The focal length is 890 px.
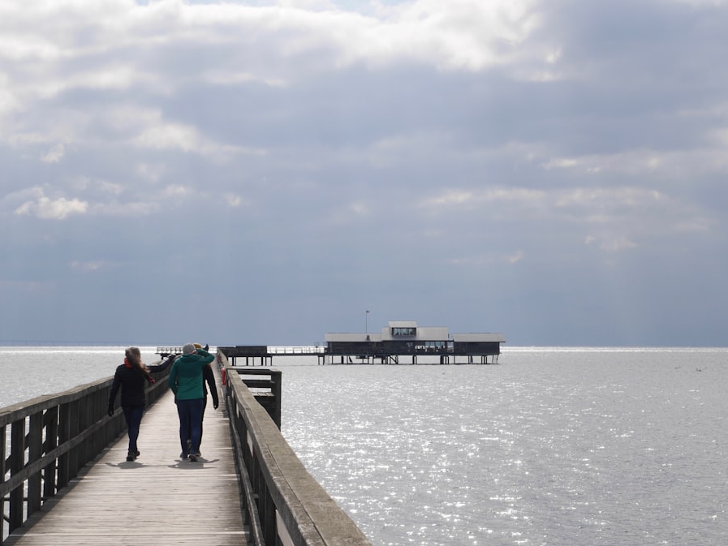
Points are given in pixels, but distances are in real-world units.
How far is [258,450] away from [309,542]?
9.72ft

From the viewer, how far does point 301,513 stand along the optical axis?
3.64 m

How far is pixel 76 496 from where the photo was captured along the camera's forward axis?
33.4 ft

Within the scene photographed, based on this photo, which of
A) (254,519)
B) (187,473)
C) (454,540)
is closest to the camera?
(254,519)

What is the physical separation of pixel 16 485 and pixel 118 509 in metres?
1.69

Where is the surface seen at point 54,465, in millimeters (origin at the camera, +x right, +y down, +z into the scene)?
(-3535, 2201, 10164)

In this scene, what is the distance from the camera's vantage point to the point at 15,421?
7816mm

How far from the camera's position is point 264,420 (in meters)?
7.72

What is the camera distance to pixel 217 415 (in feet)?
70.5

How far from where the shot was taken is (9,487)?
757 centimetres

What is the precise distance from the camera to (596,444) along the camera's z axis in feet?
154

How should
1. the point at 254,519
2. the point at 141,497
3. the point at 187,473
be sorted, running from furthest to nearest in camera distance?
the point at 187,473 → the point at 141,497 → the point at 254,519

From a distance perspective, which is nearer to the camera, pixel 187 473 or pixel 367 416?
pixel 187 473

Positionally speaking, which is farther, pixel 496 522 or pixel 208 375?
pixel 496 522

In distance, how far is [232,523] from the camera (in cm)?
864

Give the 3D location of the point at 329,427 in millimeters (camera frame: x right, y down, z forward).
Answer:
(-2075, 9232, 52737)

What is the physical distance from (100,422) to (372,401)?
210 feet

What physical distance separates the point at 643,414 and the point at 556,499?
134 feet

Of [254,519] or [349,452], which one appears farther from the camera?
[349,452]

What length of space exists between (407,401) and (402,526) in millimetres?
52104

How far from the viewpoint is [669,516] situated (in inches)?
1073

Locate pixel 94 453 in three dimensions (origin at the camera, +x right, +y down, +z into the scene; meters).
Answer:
(-4.05, 2.71, 13.36)

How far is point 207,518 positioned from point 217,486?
6.45ft
